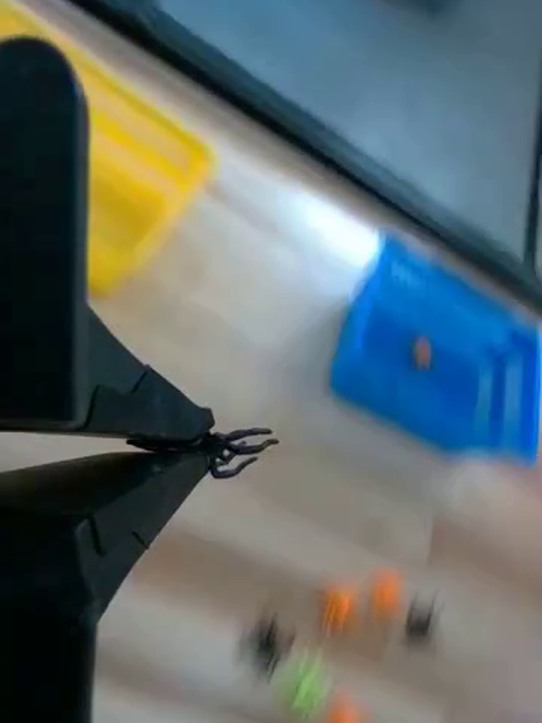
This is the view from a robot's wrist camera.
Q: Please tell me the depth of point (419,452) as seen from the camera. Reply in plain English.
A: Depth: 36.0 centimetres.
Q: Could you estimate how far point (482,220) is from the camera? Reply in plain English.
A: Maybe 208.0 centimetres.
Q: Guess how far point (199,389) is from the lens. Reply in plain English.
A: I'd say 30.6 centimetres.
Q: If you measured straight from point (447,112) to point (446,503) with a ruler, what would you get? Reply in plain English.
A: Looks like 240.1 centimetres.
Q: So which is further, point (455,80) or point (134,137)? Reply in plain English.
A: Point (455,80) is the more distant one.
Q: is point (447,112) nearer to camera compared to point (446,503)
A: no
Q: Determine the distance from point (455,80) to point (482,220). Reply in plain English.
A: Best guess: 83.4 centimetres.
